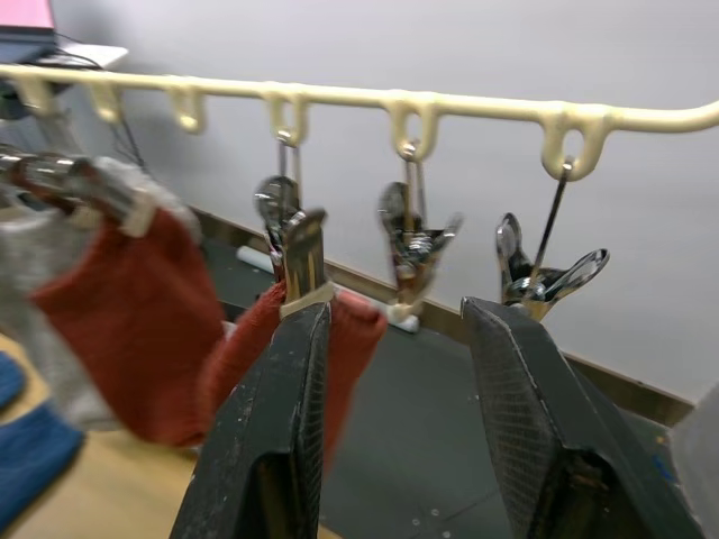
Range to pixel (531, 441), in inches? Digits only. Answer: 2.6
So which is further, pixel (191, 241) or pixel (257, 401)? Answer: pixel (191, 241)
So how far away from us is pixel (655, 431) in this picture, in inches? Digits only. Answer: 39.6
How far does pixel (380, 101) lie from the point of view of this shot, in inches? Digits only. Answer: 7.0
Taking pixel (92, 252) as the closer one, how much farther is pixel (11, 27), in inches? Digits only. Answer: 29.8
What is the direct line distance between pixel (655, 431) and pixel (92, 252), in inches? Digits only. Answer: 47.5
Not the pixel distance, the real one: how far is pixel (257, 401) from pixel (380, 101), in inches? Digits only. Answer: 5.6
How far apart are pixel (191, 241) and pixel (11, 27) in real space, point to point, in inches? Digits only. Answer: 44.2
